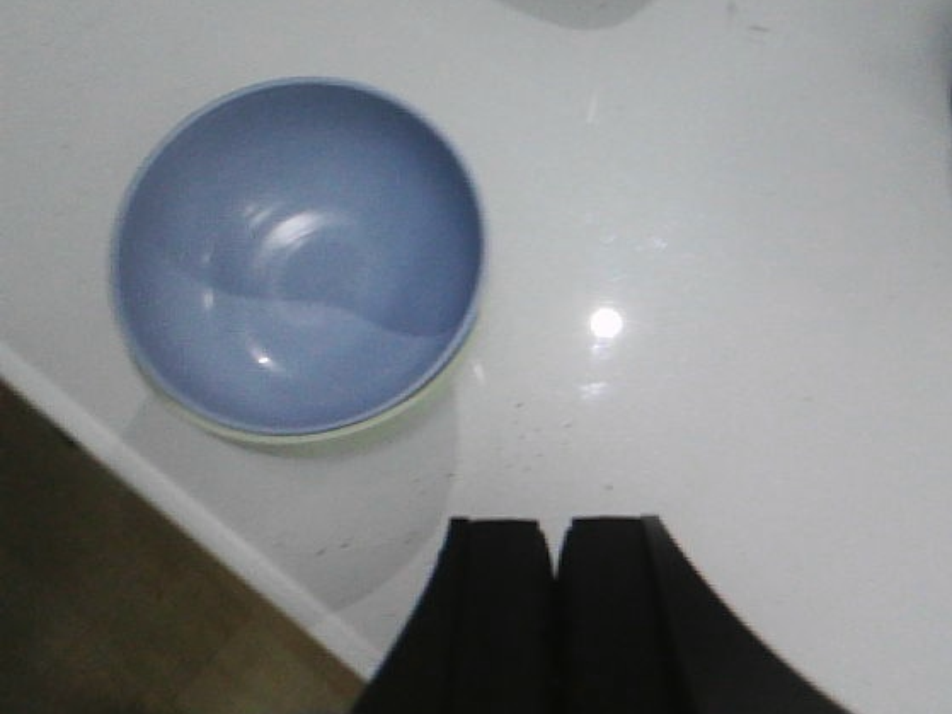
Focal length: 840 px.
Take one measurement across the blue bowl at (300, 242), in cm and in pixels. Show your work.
Real size ≈ 13.3 cm
Edge pixels: (113, 259), (482, 259)
Size in the image = 482 - 113 = 369 px
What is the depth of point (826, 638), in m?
0.326
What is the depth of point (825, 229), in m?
0.427
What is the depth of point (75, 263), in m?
0.390
